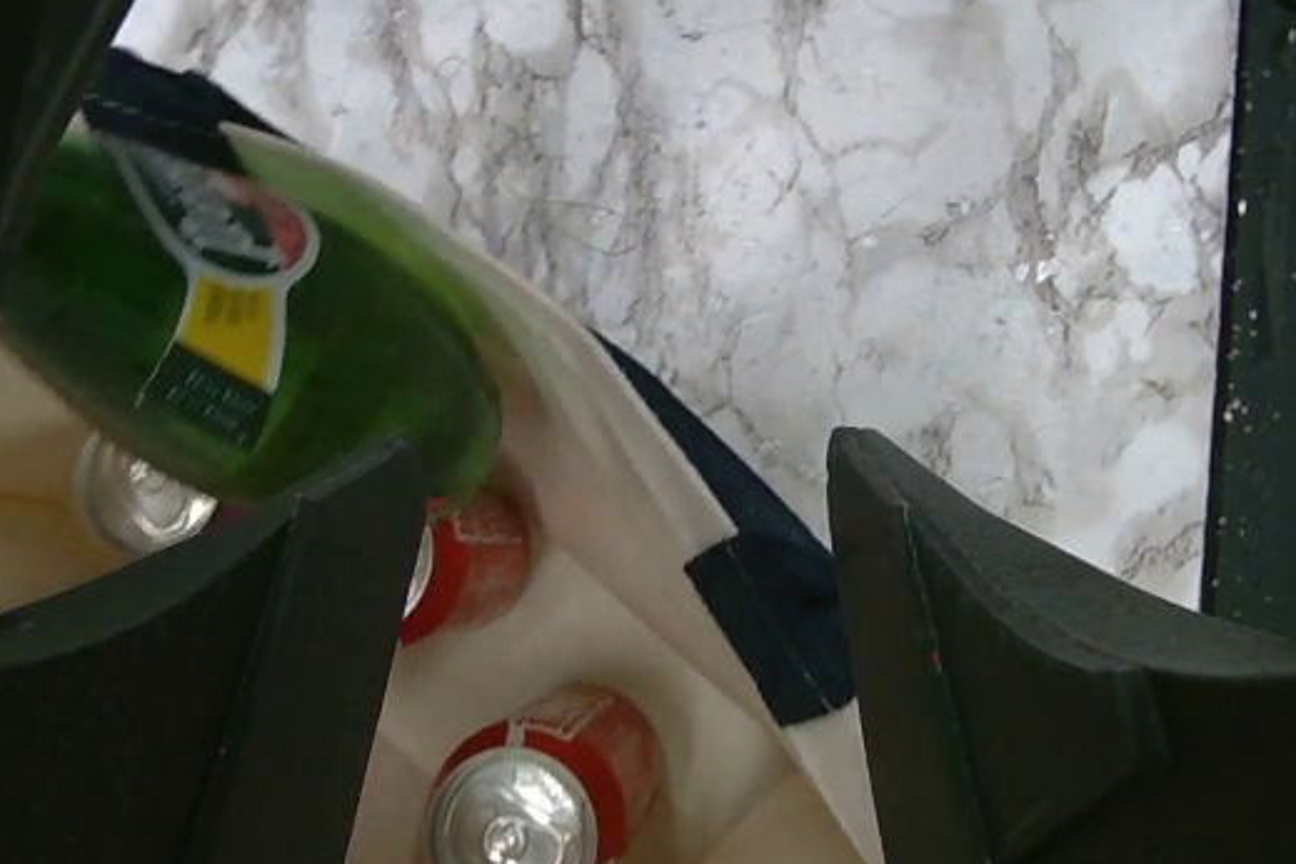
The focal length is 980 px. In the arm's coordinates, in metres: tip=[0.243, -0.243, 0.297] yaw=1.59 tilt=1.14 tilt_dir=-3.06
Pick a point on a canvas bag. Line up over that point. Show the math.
Canvas bag: pixel (730, 598)
Where the gripper would land: (669, 489)
Error right in the picture ≈ 0.012 m
Error up in the picture ≈ -0.021 m
Picture right, in the arm's axes = (cos(yaw), sin(yaw)) = (cos(1.59), sin(1.59)) = (-0.019, 1.000)
Picture up, in the arm's axes = (-sin(yaw), cos(yaw)) = (-1.000, -0.019)
Move = error right × picture right + error up × picture up = 0.012 × (-0.019, 1.000) + (-0.021) × (-1.000, -0.019) = (0.021, 0.012) m
New position = tip + move = (0.243, -0.243) + (0.021, 0.012) = (0.264, -0.231) m
Length of the move = √(0.021² + 0.012²) = 0.024 m
Lined up to begin with (within 0.02 m)? 0.024 ≥ 0.02, so no
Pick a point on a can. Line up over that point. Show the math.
Can: pixel (475, 553)
Where the gripper would land: (669, 489)
Error right in the picture ≈ -0.086 m
Error up in the picture ≈ -0.006 m
Picture right, in the arm's axes = (cos(yaw), sin(yaw)) = (cos(1.59), sin(1.59)) = (-0.019, 1.000)
Picture up, in the arm's axes = (-sin(yaw), cos(yaw)) = (-1.000, -0.019)
Move = error right × picture right + error up × picture up = -0.086 × (-0.019, 1.000) + (-0.006) × (-1.000, -0.019) = (0.008, -0.086) m
New position = tip + move = (0.243, -0.243) + (0.008, -0.086) = (0.251, -0.329) m
Length of the move = √(0.008² + (-0.086)²) = 0.086 m
Lined up to begin with (within 0.02 m)? 0.086 ≥ 0.02, so no
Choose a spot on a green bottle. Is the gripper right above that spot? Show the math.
Green bottle: pixel (216, 323)
Where the gripper would land: (669, 489)
Error right in the picture ≈ -0.077 m
Error up in the picture ≈ 0.026 m
Picture right, in the arm's axes = (cos(yaw), sin(yaw)) = (cos(1.59), sin(1.59)) = (-0.019, 1.000)
Picture up, in the arm's axes = (-sin(yaw), cos(yaw)) = (-1.000, -0.019)
Move = error right × picture right + error up × picture up = -0.077 × (-0.019, 1.000) + 0.026 × (-1.000, -0.019) = (-0.025, -0.077) m
New position = tip + move = (0.243, -0.243) + (-0.025, -0.077) = (0.218, -0.320) m
Length of the move = √((-0.025)² + (-0.077)²) = 0.081 m
Lined up (within 0.02 m)? 0.081 ≥ 0.02, so no
